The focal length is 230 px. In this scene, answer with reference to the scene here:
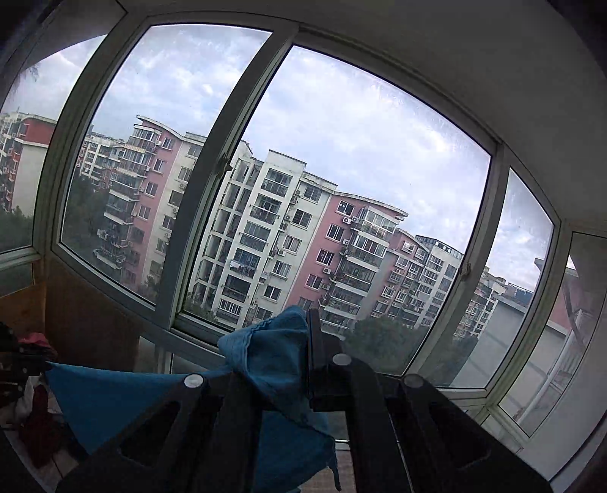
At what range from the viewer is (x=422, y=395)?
0.06 metres

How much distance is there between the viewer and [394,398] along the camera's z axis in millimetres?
65

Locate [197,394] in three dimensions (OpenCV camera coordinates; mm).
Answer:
(-35, 46, 61)

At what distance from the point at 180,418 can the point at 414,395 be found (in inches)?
2.88

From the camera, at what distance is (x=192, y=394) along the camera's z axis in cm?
6.0

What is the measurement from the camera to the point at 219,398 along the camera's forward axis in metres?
0.07

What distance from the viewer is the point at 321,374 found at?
0.254 feet

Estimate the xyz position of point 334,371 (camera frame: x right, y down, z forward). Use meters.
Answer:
(0.011, 0.043, 0.078)

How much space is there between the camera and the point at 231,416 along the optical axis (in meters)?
0.05

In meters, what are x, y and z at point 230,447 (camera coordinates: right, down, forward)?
(-0.018, 0.048, 0.041)

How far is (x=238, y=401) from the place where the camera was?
0.06 meters

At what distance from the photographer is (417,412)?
5.2cm

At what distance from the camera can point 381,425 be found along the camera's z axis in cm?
4.8
